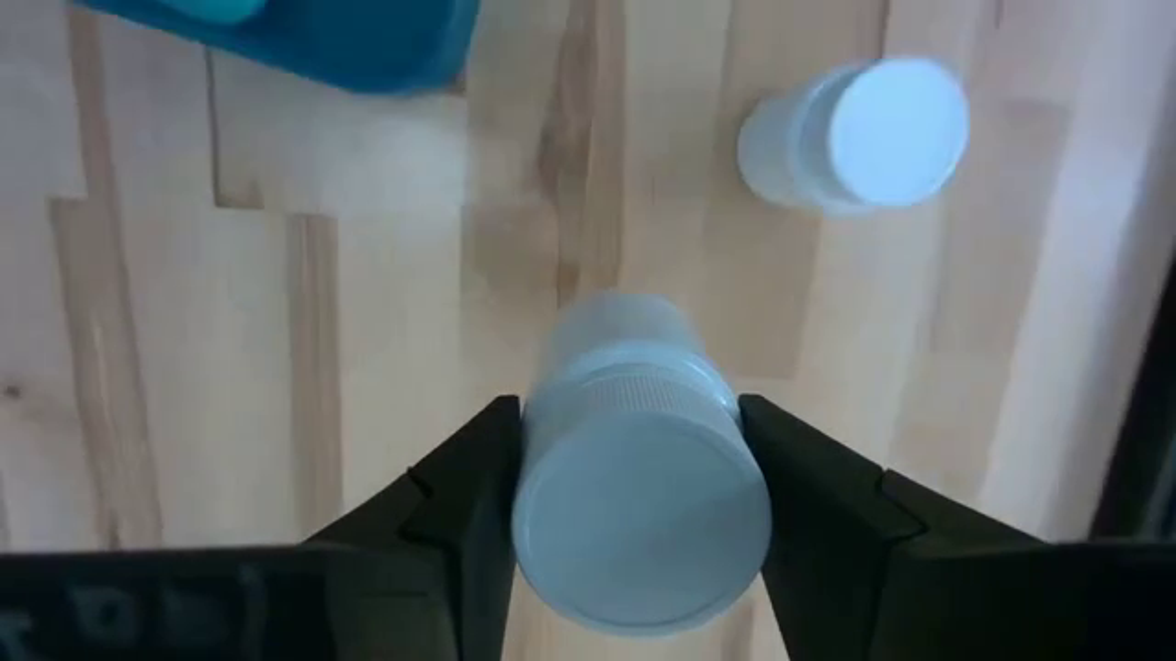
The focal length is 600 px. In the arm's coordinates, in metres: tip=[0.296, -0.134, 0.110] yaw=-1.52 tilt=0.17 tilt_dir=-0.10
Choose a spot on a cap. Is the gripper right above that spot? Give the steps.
Cap: at (542, 461)
Where the gripper would land: (640, 430)
Offset right in the image ~ -0.016 m
Offset up in the image ~ 0.008 m, after correcting for the viewing angle (in raw pixels, the point is below the landing spot)
Image right, in the arm's axes = (cos(yaw), sin(yaw)) = (cos(-1.52), sin(-1.52)) = (0.051, -0.999)
Image up, in the arm's axes = (-sin(yaw), cos(yaw)) = (0.999, 0.051)
Move = offset right * image right + offset up * image up = -0.016 * (0.051, -0.999) + 0.008 * (0.999, 0.051) = (0.007, 0.016) m
Goal = tip + move = (0.296, -0.134) + (0.007, 0.016) = (0.303, -0.118) m
Length of the move = sqrt(0.007**2 + 0.016**2) = 0.017 m
Lined up (within 0.02 m)? 0.017 < 0.02, so yes
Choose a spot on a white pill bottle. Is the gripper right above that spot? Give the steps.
White pill bottle: at (642, 496)
Where the gripper would land: (640, 430)
Offset right in the image ~ -0.003 m
Offset up in the image ~ 0.003 m
Image right, in the arm's axes = (cos(yaw), sin(yaw)) = (cos(-1.52), sin(-1.52)) = (0.051, -0.999)
Image up, in the arm's axes = (-sin(yaw), cos(yaw)) = (0.999, 0.051)
Move = offset right * image right + offset up * image up = -0.003 * (0.051, -0.999) + 0.003 * (0.999, 0.051) = (0.003, 0.003) m
Goal = tip + move = (0.296, -0.134) + (0.003, 0.003) = (0.299, -0.131) m
Length of the move = sqrt(0.003**2 + 0.003**2) = 0.004 m
Lined up (within 0.02 m)? 0.004 < 0.02, so yes
